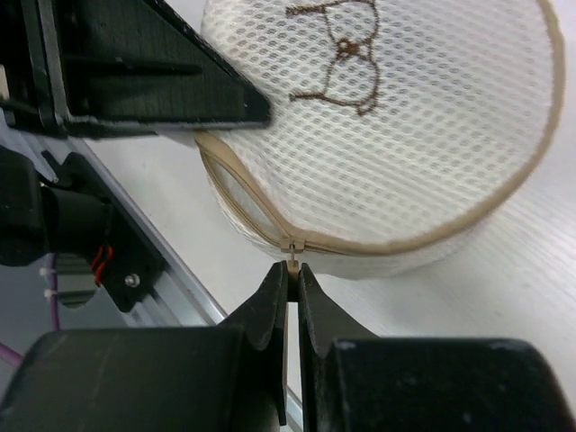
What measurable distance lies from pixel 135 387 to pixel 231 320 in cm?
5.5

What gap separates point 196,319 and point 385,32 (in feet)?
0.901

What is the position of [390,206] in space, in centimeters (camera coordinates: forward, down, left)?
(13.7, -0.6, -3.7)

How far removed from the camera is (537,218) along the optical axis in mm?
223

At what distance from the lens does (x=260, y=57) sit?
15.0 centimetres

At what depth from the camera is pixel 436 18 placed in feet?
0.468

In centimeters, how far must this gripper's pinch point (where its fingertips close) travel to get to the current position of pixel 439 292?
14.0

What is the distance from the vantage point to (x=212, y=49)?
0.476 feet

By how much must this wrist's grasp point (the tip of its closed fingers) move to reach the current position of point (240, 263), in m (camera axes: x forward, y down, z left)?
(0.162, 0.019, 0.046)

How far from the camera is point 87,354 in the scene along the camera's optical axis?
33mm

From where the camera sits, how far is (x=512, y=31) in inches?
5.35

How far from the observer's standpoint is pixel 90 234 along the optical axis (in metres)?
0.342

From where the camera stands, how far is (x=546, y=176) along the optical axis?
0.224 m

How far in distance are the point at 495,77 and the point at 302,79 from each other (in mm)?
76

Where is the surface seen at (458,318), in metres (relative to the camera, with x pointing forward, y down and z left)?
(0.235, 0.064, -0.109)

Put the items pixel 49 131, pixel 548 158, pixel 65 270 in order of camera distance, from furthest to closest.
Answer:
pixel 65 270
pixel 548 158
pixel 49 131

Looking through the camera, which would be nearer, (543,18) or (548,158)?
(543,18)

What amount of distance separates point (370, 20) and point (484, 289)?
0.180 m

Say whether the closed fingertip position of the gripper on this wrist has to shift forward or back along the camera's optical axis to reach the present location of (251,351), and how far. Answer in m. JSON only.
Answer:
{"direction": "back", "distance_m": 0.107}

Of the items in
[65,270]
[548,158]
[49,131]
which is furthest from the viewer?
[65,270]

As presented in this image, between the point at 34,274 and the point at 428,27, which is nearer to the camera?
the point at 428,27

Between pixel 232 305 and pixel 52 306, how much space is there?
234 mm

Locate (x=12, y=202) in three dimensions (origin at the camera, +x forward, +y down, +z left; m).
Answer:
(0.265, -0.014, 0.215)

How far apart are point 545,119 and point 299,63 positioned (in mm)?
98

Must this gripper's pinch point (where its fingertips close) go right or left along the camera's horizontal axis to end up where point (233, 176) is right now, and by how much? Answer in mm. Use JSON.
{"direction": "left", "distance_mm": 24}

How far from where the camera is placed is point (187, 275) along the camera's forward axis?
1.092 ft
